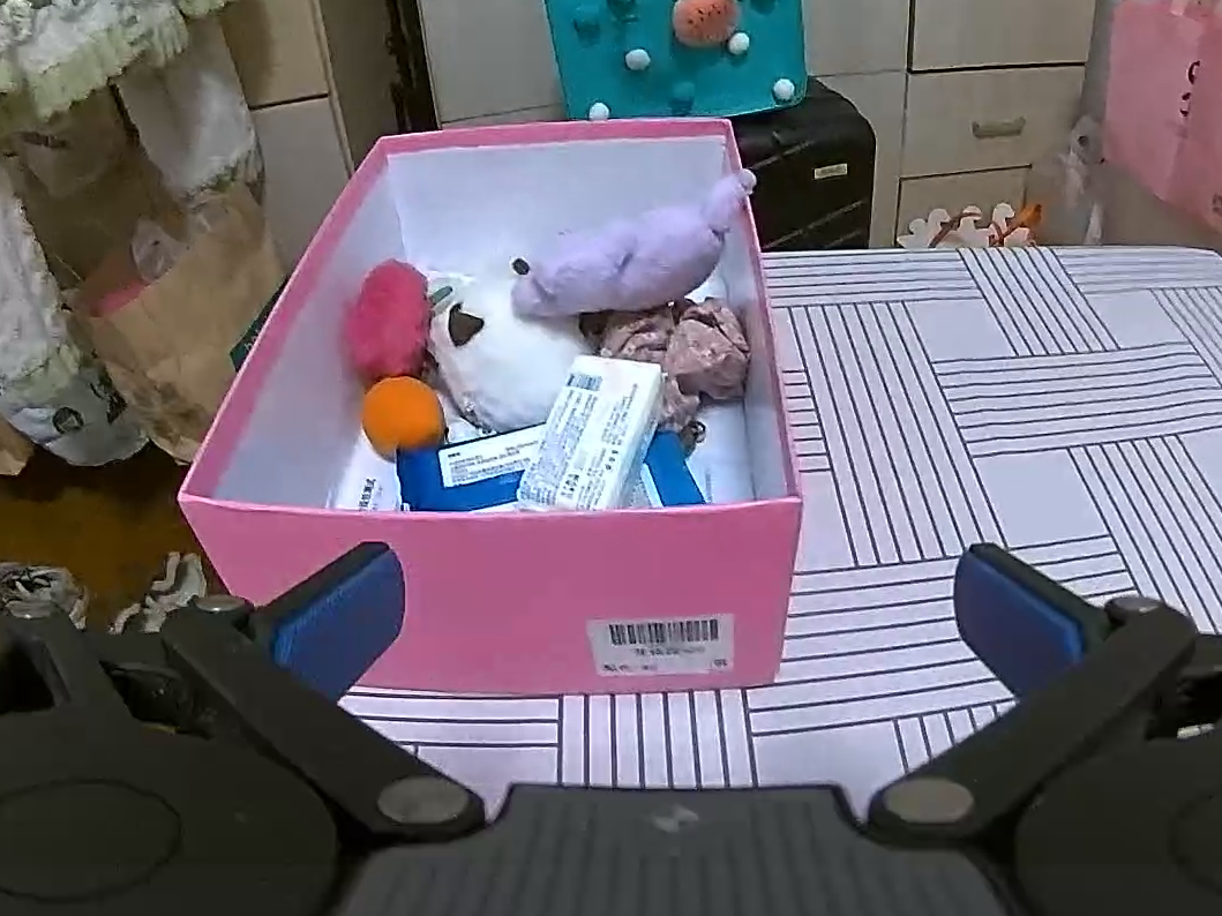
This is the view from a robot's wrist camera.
the pink box camera distance	27 cm
the lilac-and-white plush toy @ (650, 260) width across	4 cm
the lilac-and-white plush toy @ (650, 260) observed depth	38 cm
